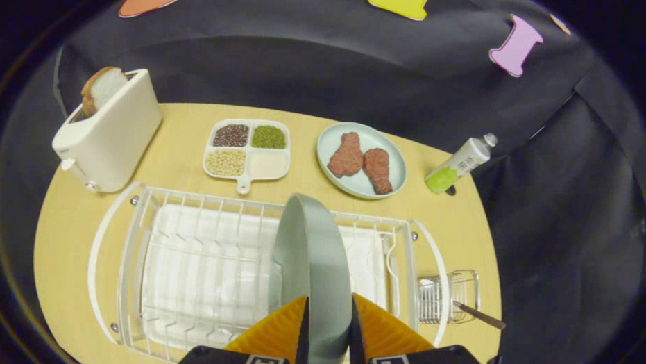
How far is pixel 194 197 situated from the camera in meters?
0.299

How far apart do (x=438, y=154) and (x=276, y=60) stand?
0.543 metres

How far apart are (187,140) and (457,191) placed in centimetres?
69.8

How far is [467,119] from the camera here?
612mm

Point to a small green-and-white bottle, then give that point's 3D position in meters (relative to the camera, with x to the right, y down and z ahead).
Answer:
(460, 164), at (0.283, -0.052, 0.402)

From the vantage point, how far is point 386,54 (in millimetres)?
438

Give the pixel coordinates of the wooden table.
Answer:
(68, 226)

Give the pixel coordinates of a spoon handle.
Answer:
[481, 316]

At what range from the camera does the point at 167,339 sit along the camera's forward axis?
170 mm

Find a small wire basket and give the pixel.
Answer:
[456, 293]

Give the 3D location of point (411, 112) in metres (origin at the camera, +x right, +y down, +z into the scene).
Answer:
(0.260, -0.248, 0.611)

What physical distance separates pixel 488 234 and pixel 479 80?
526 millimetres

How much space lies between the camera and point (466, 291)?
355 millimetres

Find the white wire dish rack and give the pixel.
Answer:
(205, 268)

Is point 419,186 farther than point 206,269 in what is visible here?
Yes

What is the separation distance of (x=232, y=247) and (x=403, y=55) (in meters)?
0.588

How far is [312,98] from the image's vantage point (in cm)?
56.3

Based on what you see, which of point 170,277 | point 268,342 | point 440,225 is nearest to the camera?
point 268,342

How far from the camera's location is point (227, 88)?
19.56 inches

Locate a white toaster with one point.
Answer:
(109, 131)

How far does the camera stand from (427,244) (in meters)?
0.399

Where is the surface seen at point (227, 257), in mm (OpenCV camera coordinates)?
(-141, 120, 285)

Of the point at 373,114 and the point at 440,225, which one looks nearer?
the point at 440,225
